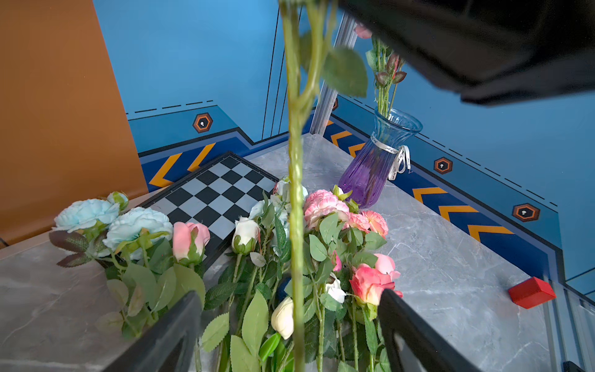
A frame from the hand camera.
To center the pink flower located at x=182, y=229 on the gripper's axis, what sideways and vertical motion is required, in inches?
Go 6.2 inches to the left and 4.1 inches down.
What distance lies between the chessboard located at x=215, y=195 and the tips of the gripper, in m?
About 0.358 metres from the chessboard located at x=215, y=195.
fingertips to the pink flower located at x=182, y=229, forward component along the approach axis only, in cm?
17.8 centimetres ahead.
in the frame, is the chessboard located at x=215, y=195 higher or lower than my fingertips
The chessboard located at x=215, y=195 is higher in the frame.
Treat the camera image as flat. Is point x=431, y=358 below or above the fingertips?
Point x=431, y=358 appears below the fingertips in the camera image.
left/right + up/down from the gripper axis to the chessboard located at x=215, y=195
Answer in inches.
The in-plane displacement from the gripper axis to the chessboard located at x=215, y=195 amounts to 6.0 inches to the left and 4.8 inches down.
